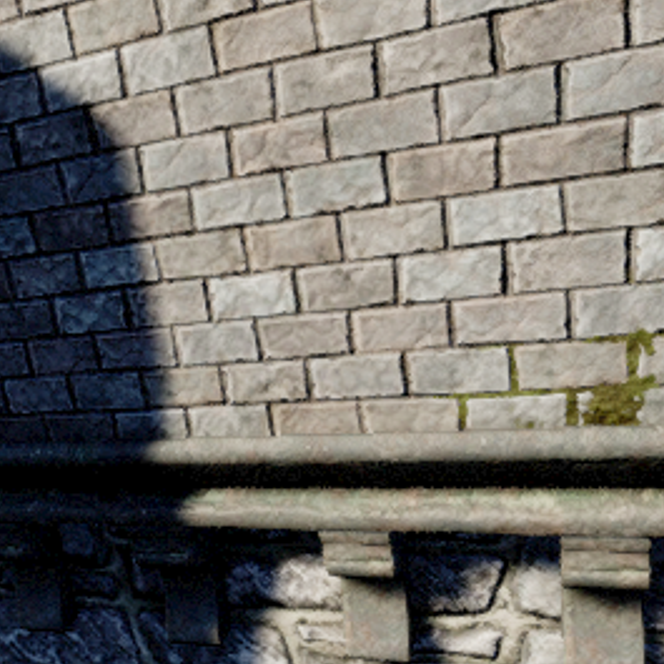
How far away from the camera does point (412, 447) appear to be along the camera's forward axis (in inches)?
129

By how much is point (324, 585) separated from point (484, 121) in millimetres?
2430

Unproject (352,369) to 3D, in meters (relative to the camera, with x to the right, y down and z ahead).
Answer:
(0.06, 0.16, 3.30)

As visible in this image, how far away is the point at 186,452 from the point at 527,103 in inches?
74.0

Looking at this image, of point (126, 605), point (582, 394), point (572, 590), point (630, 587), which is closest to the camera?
point (582, 394)

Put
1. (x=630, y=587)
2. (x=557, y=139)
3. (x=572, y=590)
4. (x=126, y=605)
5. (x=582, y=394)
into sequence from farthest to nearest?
1. (x=126, y=605)
2. (x=572, y=590)
3. (x=630, y=587)
4. (x=582, y=394)
5. (x=557, y=139)

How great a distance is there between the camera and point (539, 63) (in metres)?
2.90

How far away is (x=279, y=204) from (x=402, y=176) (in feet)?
1.52

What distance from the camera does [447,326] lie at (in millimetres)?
3182

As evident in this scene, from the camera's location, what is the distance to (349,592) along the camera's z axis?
13.2 feet

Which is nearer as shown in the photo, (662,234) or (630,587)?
(662,234)

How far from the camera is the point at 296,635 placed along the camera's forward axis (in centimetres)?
430

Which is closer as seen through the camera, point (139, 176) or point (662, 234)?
point (662, 234)

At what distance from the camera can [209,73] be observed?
309 centimetres

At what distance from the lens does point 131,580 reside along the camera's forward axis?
4437mm

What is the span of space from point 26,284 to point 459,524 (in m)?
2.16

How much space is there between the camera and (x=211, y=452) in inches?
136

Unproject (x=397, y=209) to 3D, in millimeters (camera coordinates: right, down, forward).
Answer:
(206, -435, 3100)

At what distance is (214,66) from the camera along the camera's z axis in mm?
3076

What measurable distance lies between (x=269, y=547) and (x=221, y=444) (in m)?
0.99

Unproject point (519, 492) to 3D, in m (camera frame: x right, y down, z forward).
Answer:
(0.73, 0.67, 3.46)

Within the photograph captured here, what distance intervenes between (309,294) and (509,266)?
732 mm

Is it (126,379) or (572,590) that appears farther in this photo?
(572,590)
